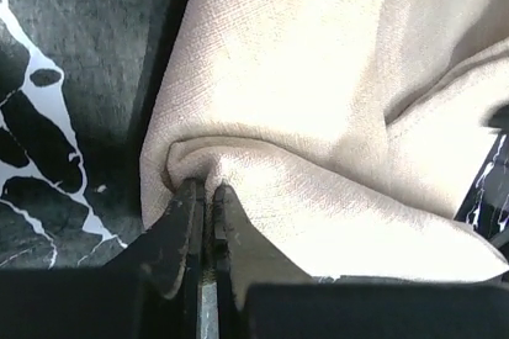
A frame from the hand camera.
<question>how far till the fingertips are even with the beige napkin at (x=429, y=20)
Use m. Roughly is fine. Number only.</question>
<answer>0.09</answer>
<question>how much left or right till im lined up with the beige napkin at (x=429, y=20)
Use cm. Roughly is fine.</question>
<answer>right: 9</answer>
